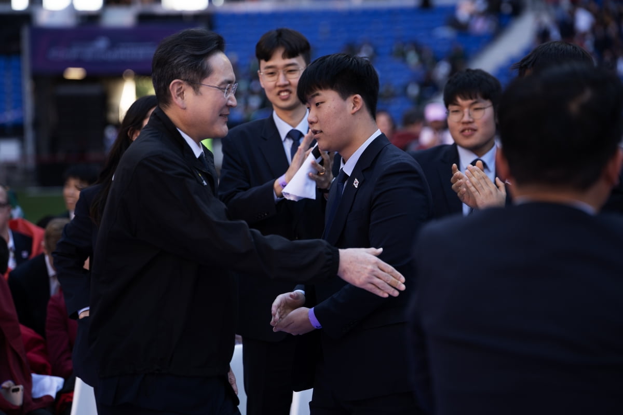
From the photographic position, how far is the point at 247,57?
945 inches

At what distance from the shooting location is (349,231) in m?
2.54

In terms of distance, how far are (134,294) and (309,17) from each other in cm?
2355

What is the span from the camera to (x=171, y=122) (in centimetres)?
239

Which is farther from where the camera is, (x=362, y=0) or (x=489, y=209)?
(x=362, y=0)

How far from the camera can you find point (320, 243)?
221cm

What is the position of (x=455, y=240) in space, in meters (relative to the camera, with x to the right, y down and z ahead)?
(0.27, 0.06, 1.41)

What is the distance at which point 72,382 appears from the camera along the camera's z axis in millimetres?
4020

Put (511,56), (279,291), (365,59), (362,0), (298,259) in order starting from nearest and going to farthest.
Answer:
(298,259) < (365,59) < (279,291) < (511,56) < (362,0)

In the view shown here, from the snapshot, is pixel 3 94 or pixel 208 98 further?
pixel 3 94

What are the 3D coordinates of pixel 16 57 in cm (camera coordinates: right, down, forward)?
(-947, -480, 2406)

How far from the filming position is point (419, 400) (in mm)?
1665

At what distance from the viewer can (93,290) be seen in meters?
2.31

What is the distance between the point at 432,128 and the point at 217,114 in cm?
563

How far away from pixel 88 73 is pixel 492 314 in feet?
81.4

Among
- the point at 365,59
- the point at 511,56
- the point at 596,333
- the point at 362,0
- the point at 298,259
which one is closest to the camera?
the point at 596,333

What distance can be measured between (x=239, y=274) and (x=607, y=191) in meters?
2.17

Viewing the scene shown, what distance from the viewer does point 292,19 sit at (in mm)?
24906

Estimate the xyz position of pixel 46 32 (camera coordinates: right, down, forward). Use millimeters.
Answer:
(-8093, -5345, 22953)

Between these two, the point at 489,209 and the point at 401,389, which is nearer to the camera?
the point at 489,209

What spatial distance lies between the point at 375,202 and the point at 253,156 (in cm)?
119

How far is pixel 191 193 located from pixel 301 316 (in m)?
0.65

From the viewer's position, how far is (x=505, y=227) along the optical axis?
1371mm
